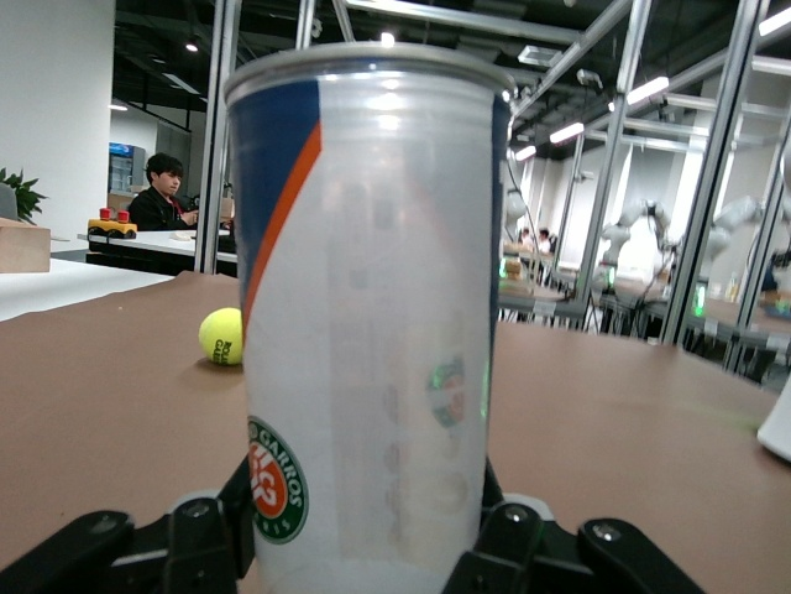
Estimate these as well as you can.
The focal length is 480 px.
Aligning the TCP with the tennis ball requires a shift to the left.
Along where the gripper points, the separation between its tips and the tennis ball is 39.6 cm.
